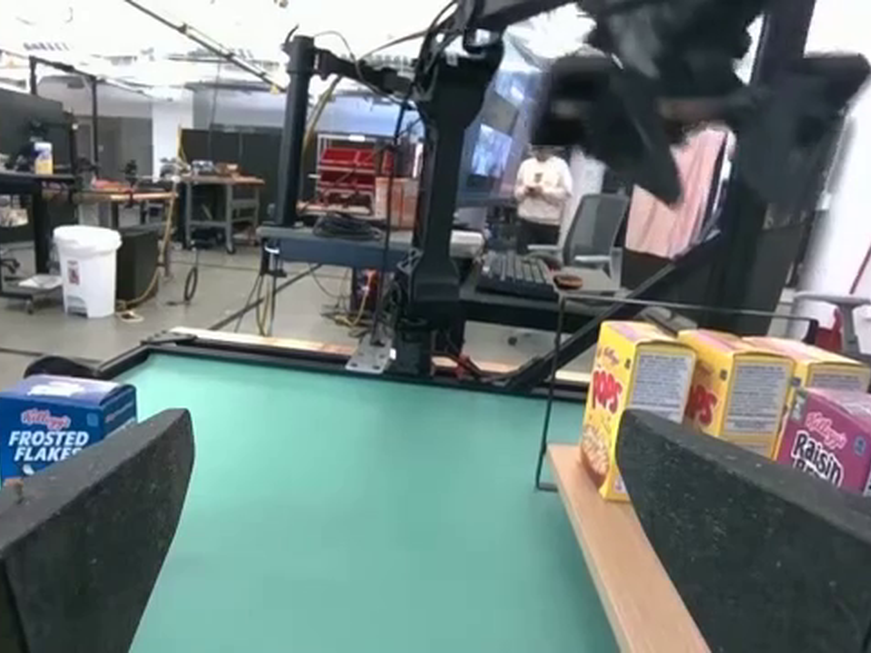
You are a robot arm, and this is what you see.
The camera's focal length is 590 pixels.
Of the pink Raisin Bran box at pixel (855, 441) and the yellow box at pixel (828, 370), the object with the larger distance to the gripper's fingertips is the yellow box.
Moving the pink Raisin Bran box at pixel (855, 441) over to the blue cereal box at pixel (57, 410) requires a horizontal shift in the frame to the left.
